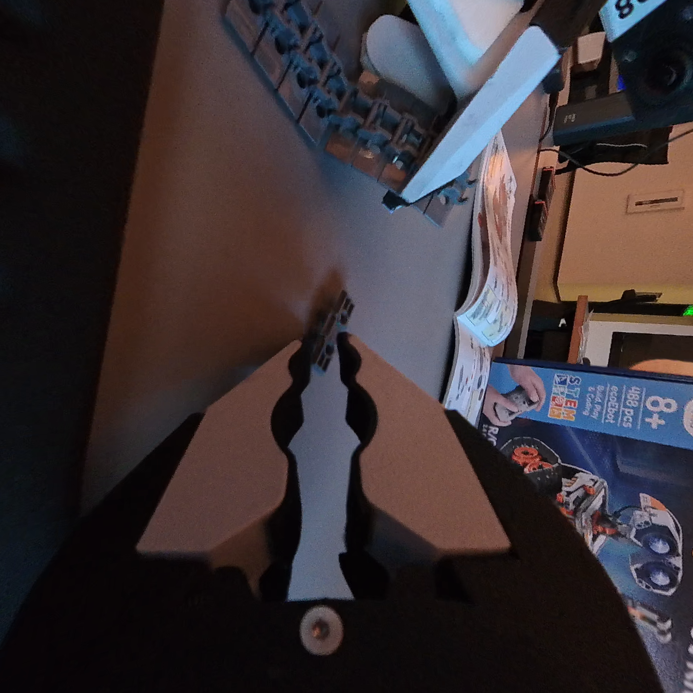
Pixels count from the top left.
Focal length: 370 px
sensor-to-point at (194, 299) distance: 11.1 centimetres
the point at (422, 105) to the point at (144, 481) straight line: 17.1 centimetres
real distance the point at (194, 299) to the point at (387, 148): 9.6 centimetres
